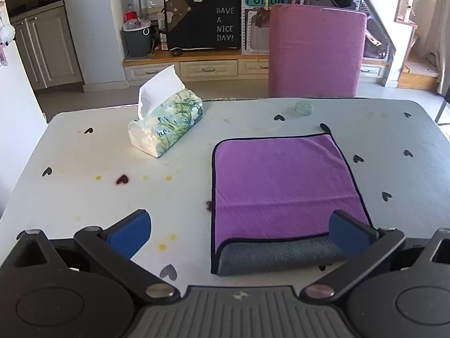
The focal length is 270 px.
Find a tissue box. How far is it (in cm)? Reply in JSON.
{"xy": [153, 134], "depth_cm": 54.0}
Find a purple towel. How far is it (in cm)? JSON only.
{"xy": [277, 189], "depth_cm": 51.6}
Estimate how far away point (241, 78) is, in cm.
226.9
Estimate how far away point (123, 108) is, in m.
0.717
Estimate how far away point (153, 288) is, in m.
0.062
